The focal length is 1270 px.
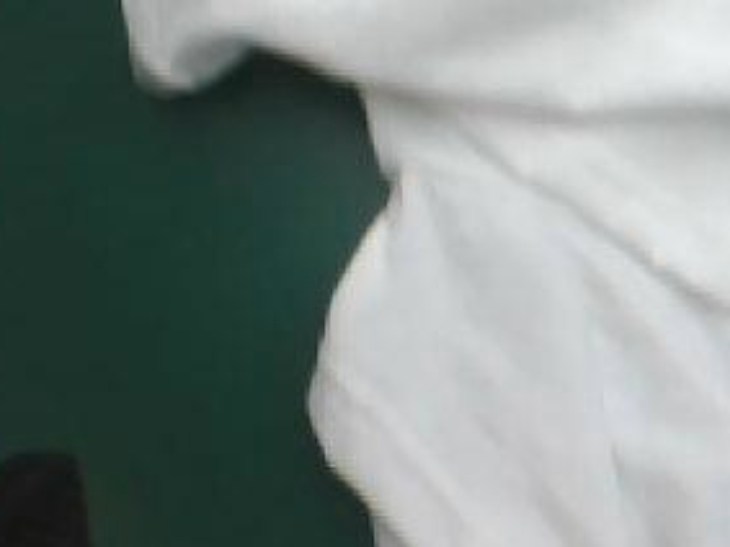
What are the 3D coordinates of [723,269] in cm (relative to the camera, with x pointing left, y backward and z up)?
(-9.0, -31.5, 0.1)

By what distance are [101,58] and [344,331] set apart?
0.332 ft

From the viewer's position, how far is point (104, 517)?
0.34 meters

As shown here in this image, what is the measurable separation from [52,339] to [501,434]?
11.9 centimetres

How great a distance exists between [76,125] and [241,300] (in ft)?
0.21

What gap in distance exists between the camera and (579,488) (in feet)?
1.02

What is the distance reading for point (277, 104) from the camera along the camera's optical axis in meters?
0.34

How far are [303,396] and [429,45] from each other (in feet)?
0.32

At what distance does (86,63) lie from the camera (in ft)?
1.13

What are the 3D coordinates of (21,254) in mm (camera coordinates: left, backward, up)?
(88, -343, 5)

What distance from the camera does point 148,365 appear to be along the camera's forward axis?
33.7 centimetres

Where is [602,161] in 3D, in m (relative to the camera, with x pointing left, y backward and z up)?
(-0.060, -0.320, 0.029)

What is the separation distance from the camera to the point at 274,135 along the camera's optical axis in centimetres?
33.7

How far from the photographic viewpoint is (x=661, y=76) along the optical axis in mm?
322

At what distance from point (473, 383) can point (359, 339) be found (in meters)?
0.03

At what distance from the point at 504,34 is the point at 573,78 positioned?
0.02 metres

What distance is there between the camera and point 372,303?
0.31m

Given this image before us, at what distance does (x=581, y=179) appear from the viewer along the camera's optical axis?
0.32m
